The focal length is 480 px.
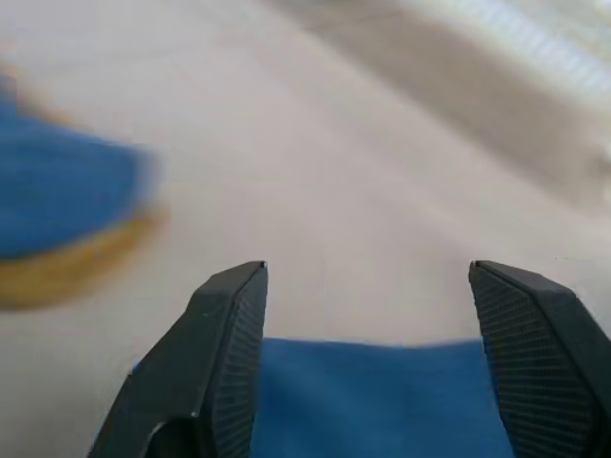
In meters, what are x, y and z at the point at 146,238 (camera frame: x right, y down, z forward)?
(-0.057, 0.003, 0.172)

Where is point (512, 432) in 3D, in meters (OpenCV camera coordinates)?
(0.035, 0.035, 0.078)

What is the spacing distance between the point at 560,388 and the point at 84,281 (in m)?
0.135

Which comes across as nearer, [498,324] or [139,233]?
[498,324]

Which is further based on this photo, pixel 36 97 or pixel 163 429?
pixel 36 97

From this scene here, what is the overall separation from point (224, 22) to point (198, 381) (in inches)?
12.72

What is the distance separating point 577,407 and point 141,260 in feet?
0.459

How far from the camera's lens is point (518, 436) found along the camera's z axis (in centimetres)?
7.6

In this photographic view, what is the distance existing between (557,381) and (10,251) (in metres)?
0.145

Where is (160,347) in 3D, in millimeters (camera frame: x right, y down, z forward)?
(-21, 17, 68)

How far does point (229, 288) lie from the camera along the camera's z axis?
8.0cm

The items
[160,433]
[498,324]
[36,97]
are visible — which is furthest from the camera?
[36,97]

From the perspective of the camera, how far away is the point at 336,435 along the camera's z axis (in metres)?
0.139

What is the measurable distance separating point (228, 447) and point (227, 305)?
0.021 meters

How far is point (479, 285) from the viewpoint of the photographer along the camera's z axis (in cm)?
9.7

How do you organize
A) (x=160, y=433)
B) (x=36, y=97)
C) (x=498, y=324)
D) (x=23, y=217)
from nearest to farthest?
(x=160, y=433) < (x=498, y=324) < (x=23, y=217) < (x=36, y=97)

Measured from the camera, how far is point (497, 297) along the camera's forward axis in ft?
0.286

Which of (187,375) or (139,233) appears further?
(139,233)

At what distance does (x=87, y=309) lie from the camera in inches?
5.73

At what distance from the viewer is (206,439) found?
0.197 ft

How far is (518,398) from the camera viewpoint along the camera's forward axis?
7.6 cm

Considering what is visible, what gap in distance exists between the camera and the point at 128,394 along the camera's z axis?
6.2cm
